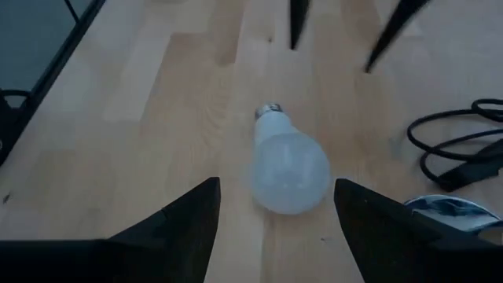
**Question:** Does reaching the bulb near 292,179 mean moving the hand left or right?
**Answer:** Right.

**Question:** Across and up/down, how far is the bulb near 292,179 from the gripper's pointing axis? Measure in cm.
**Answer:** 1.8 centimeters to the right, then 3.2 centimeters down.

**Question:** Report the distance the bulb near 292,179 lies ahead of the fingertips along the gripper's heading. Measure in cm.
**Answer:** 6.4 centimeters.

